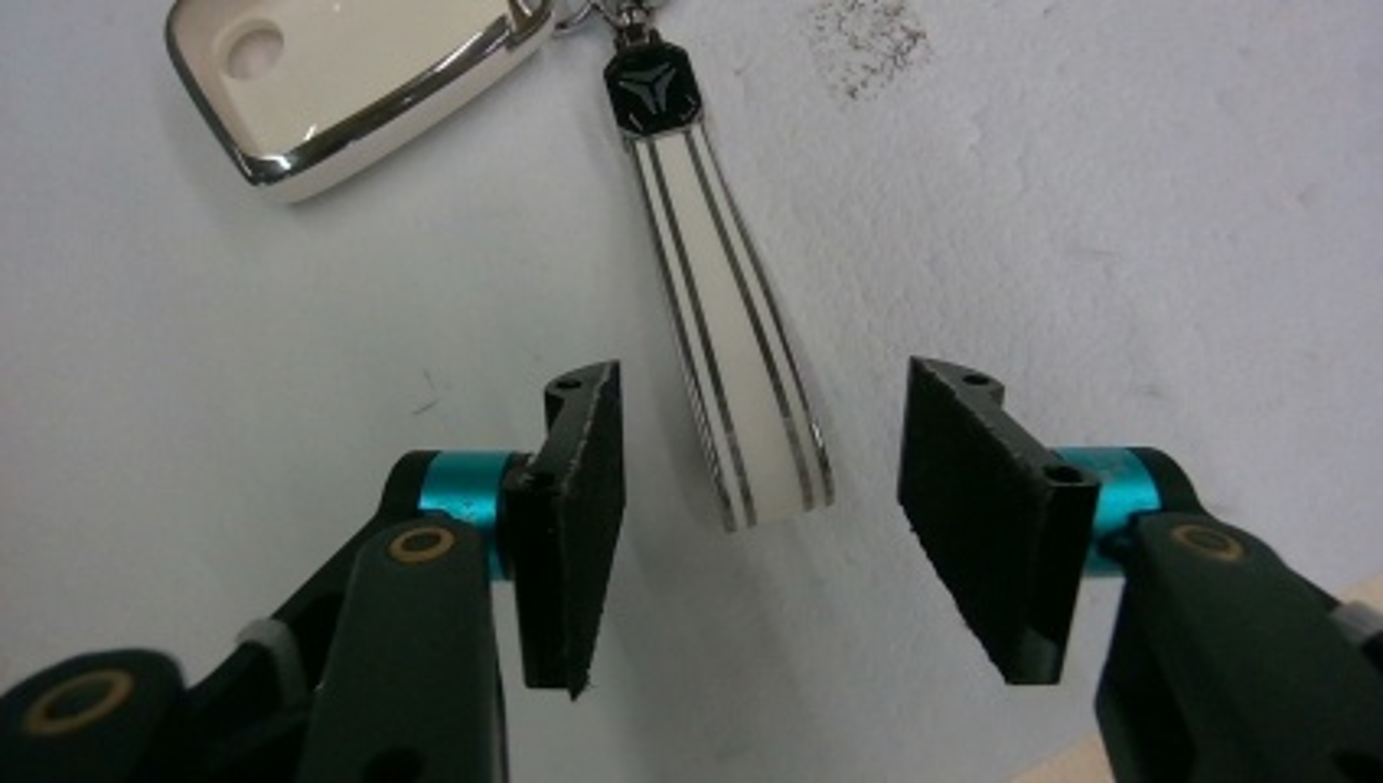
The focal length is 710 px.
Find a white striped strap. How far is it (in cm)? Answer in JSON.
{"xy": [735, 357], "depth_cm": 11.9}
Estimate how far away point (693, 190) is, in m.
0.126
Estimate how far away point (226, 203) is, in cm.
13.5
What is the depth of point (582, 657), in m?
0.078
